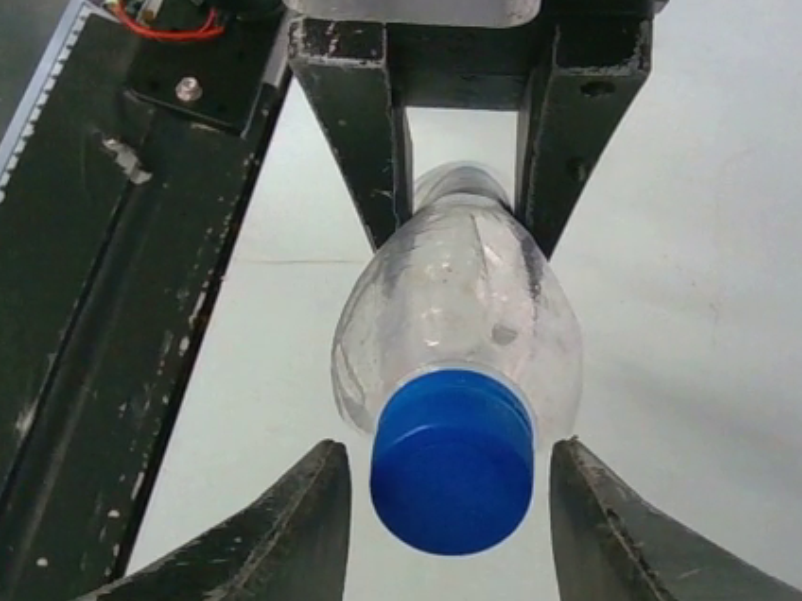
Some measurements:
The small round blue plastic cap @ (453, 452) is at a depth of 0.14 m.
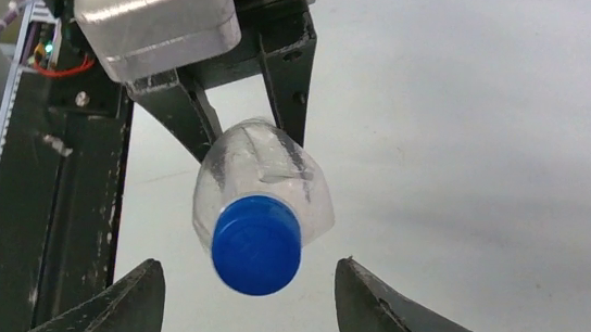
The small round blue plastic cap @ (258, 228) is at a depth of 0.14 m.
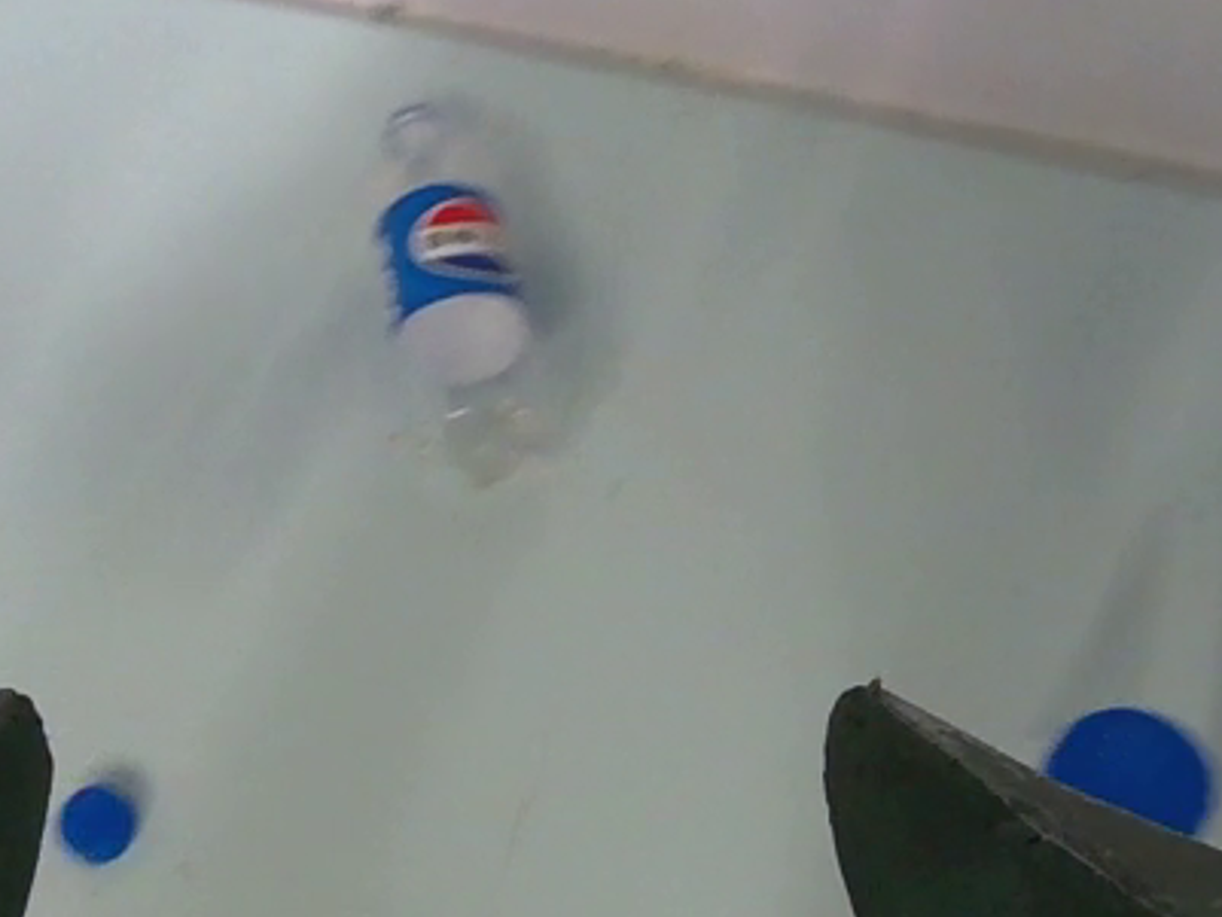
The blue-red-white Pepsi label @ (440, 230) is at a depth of 0.59 m.
